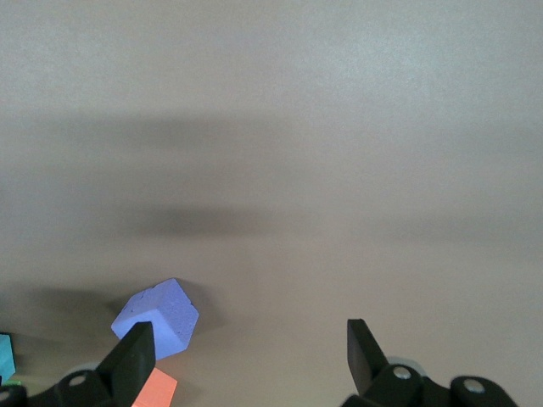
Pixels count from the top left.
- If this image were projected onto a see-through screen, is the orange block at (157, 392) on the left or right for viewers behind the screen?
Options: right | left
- right
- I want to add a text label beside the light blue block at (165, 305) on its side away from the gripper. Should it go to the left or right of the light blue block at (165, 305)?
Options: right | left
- left
